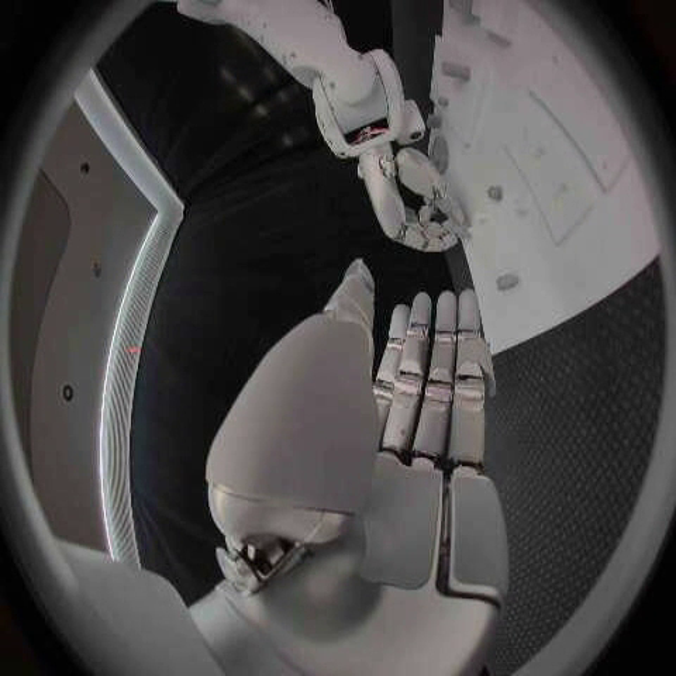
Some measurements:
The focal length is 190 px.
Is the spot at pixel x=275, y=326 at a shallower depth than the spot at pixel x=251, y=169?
yes
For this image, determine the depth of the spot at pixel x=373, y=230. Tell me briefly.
The spot at pixel x=373, y=230 is at a depth of 73cm.
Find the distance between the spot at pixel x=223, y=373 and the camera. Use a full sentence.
The z-distance from the camera to the spot at pixel x=223, y=373 is 74cm.
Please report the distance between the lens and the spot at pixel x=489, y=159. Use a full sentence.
The z-distance from the camera to the spot at pixel x=489, y=159 is 16cm.
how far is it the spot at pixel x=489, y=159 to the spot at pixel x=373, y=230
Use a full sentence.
The real-world distance between the spot at pixel x=489, y=159 and the spot at pixel x=373, y=230 is approximately 60cm.
